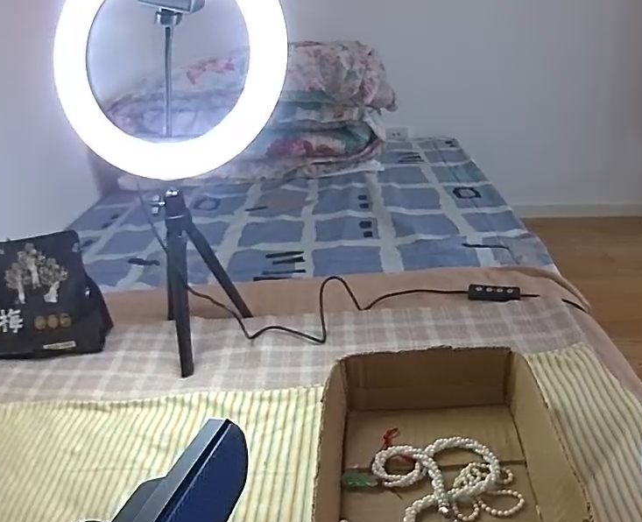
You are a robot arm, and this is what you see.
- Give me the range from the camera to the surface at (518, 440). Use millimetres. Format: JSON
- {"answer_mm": 423}
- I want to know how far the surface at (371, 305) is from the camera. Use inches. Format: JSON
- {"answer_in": 27.2}
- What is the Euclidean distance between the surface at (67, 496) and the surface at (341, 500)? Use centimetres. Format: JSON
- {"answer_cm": 25.1}
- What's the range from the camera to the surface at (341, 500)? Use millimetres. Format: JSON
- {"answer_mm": 397}
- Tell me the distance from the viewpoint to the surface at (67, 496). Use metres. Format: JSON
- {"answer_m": 0.419}
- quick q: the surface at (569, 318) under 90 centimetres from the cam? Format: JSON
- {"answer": true}
